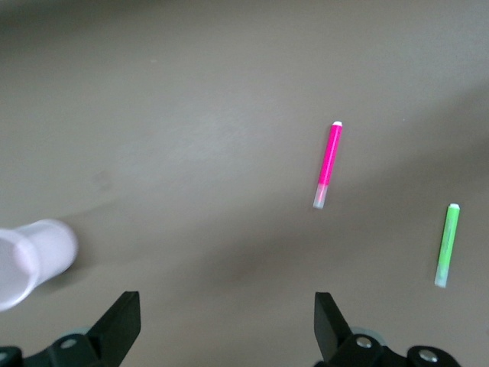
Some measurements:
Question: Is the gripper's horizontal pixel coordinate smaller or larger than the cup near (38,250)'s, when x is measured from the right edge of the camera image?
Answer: smaller

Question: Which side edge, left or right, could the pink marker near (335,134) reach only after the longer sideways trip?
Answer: left

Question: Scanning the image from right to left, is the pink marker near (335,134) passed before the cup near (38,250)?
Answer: yes

